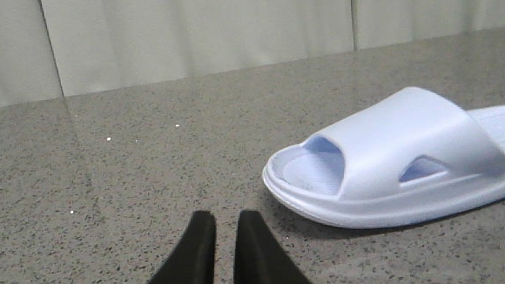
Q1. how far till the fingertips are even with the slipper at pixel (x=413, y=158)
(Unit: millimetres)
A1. about 122 millimetres

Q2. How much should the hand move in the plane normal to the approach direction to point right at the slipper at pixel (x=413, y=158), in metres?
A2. 0.107 metres right, 0.035 metres down

